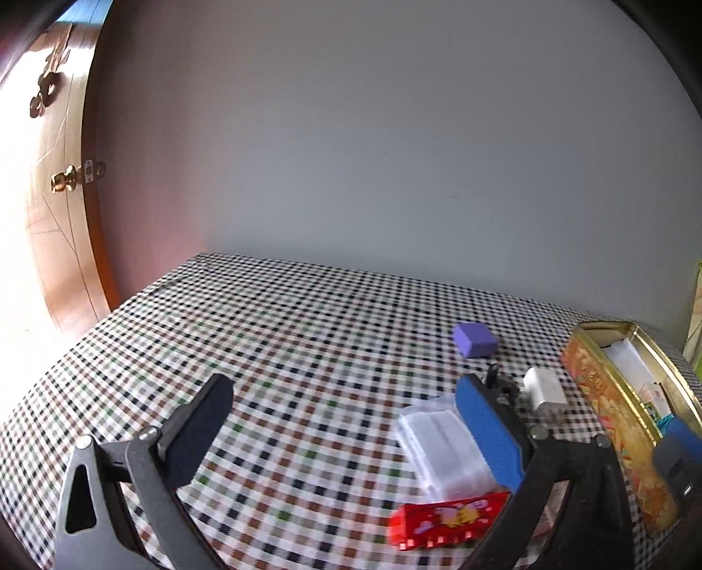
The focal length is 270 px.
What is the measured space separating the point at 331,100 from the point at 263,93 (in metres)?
0.12

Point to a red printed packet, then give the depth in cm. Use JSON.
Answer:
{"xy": [448, 520], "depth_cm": 9.4}

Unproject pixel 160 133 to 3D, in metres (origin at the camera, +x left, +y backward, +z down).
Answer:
(0.394, -0.395, -0.356)

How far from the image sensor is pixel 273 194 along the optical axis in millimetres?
424

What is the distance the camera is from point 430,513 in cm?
9.8

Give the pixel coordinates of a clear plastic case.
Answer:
(443,447)

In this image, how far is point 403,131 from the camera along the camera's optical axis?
0.34m

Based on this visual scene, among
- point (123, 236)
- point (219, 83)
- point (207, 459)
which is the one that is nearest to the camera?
point (207, 459)

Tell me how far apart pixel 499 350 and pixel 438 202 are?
0.769ft

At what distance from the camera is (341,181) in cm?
39.4

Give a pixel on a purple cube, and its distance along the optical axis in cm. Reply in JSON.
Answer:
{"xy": [475, 340], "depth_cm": 25.4}

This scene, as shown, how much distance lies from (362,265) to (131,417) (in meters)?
0.39

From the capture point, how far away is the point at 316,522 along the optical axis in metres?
0.12

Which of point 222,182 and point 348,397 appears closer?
point 348,397

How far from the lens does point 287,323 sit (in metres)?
0.29

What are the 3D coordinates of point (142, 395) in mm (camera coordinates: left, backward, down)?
(178, -178, 85)

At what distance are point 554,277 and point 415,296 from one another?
0.28 m

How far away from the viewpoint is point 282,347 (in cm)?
26.0

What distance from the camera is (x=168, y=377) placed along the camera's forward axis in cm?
20.2

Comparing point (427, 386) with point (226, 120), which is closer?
point (427, 386)
